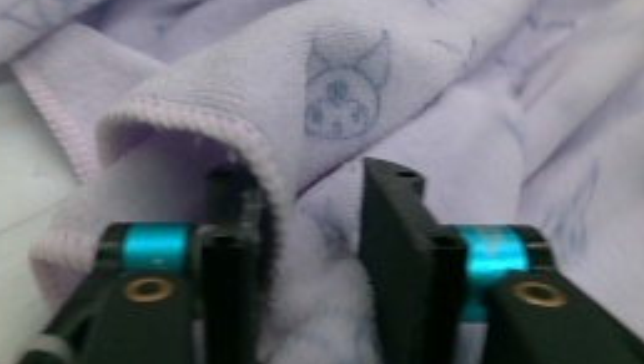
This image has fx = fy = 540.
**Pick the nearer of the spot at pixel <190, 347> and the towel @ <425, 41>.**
spot at pixel <190, 347>

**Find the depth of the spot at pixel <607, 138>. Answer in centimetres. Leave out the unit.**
16.8

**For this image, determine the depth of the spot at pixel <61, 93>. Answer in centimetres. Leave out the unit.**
14.3

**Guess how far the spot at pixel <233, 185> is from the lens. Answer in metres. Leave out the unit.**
0.086

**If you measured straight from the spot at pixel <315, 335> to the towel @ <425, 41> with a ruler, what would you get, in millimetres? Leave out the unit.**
91

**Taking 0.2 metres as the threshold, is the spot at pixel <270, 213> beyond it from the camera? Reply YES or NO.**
NO

